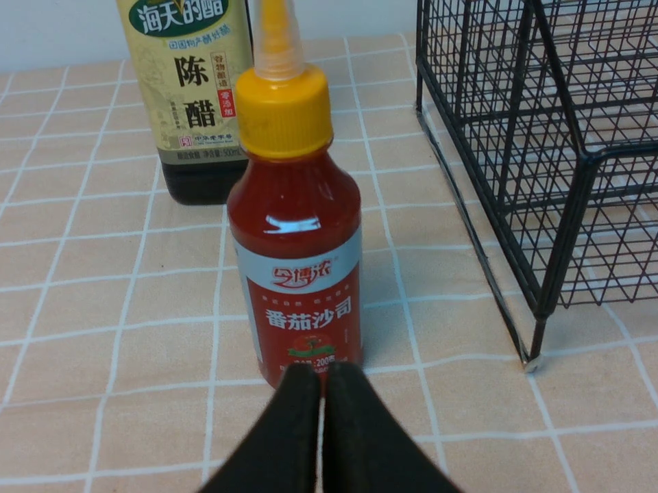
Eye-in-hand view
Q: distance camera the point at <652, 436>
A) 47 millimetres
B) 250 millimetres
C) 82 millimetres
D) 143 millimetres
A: B)
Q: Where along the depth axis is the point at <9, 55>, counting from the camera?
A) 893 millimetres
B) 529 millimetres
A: B)
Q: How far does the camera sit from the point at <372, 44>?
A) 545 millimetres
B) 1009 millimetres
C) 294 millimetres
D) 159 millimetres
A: A)
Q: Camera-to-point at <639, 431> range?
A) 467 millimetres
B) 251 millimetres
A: B)
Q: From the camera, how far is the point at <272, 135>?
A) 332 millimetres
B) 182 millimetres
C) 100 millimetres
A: B)
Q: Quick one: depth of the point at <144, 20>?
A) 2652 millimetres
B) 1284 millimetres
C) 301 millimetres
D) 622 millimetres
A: C)
